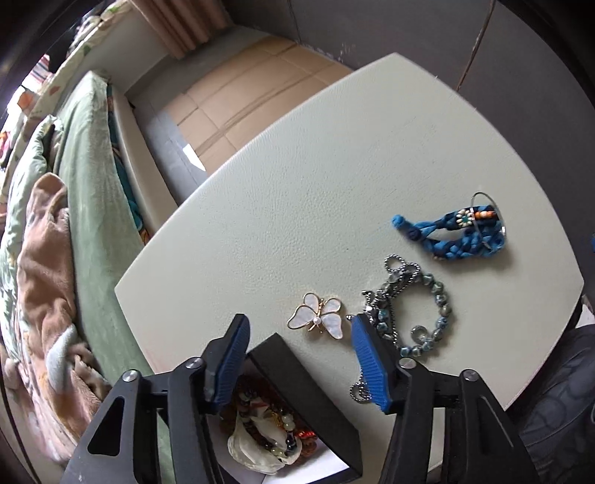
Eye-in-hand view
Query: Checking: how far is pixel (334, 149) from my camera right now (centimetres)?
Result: 17.5 centimeters
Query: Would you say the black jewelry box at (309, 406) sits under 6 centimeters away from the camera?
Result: no
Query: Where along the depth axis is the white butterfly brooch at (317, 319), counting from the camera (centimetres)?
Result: 16.3 centimeters
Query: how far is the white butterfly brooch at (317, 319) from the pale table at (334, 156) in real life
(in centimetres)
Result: 13.0 centimeters
